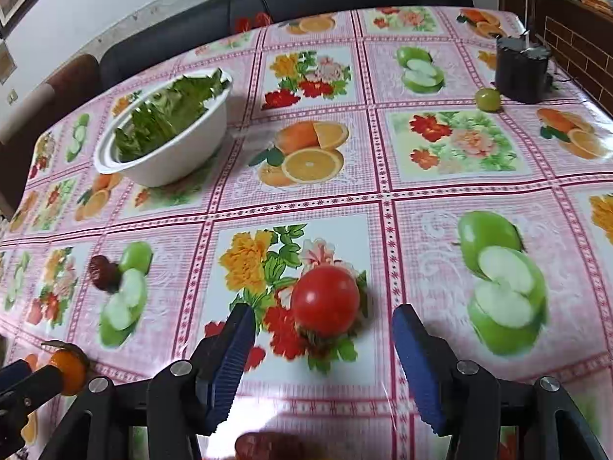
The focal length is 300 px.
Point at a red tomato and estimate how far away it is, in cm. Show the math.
Location: (325, 306)
Edges: (311, 331), (342, 267)
Size in pixels = sqrt((342 - 311)**2 + (331 - 267)**2) = 71 px
True size ~ 3.3 cm
Distance = focal length * true size / size in pixels = 300 * 3.3 / 71 = 13.9 cm
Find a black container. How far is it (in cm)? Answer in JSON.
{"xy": [522, 68], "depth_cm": 20.2}
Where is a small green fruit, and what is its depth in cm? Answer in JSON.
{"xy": [488, 98], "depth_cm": 21.9}
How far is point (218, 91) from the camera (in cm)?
21.7
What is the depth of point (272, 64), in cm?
30.6
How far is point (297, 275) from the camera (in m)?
0.168
